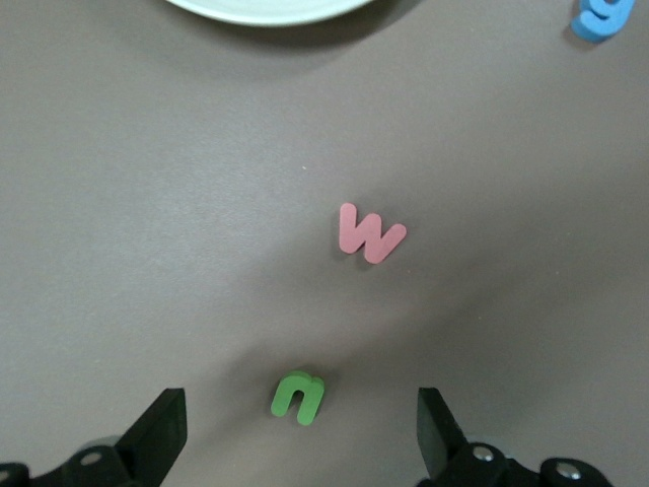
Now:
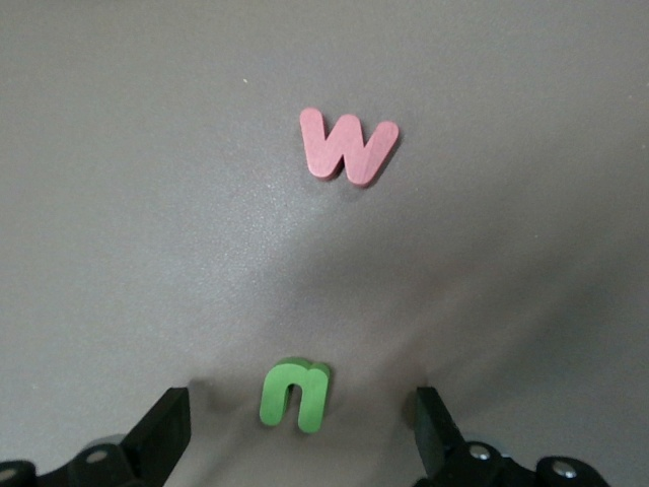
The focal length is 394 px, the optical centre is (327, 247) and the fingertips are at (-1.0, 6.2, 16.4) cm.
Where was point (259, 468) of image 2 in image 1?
[261, 444]
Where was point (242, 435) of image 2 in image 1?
[252, 419]
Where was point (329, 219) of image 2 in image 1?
[344, 280]
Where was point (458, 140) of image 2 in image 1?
[444, 244]
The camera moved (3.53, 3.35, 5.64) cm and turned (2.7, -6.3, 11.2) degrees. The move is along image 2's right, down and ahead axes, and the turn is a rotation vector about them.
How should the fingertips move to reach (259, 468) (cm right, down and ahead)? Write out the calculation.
Match in image 1: (261, 444)
Lens distortion: small
With the camera's turn undone = (261, 444) rotated by (-2.7, 6.3, -11.2) degrees = (345, 471)
Shift in x = 345 - 259 = 86 px
Pixels from centre = 345 - 327 = 18 px
Depth = (focal length × move right - pixels from centre × move ahead) / shift = (394 × 3.53 - 18 × 5.64) / 86 = (1390.82 - 101.52) / 86 = 1289.3 / 86 = 15.0 cm
Right of the camera = (x - centre x) × depth / focal length = (259 - 327) × 15.0 / 394 = -2.6 cm
Down from the camera = (y - centre y) × depth / focal length = (468 - 247) × 15.0 / 394 = 8.4 cm
From the fingertips = (right, down, depth) - fingertips = (-2.6, 8.4, 15.0) - (-1.0, 6.2, 16.4) = (-1.6, 2.2, -1.4) cm
Would closing now pinch that exact spot? no
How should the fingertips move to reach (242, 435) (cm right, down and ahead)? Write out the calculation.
Match in image 1: (252, 419)
Lens distortion: small
With the camera's turn undone = (252, 419) rotated by (-2.7, 6.3, -11.2) degrees = (332, 447)
Shift in x = 332 - 242 = 90 px
Pixels from centre = 332 - 327 = 5 px
Depth = (focal length × move right - pixels from centre × move ahead) / shift = (394 × 3.53 - 5 × 5.64) / 90 = (1390.82 - 28.2) / 90 = 1362.62 / 90 = 15.1 cm
Right of the camera = (x - centre x) × depth / focal length = (242 - 327) × 15.1 / 394 = -3.3 cm
Down from the camera = (y - centre y) × depth / focal length = (435 - 247) × 15.1 / 394 = 7.2 cm
From the fingertips = (right, down, depth) - fingertips = (-3.3, 7.2, 15.1) - (-1.0, 6.2, 16.4) = (-2.3, 1.0, -1.3) cm
Would closing now pinch that exact spot? maybe
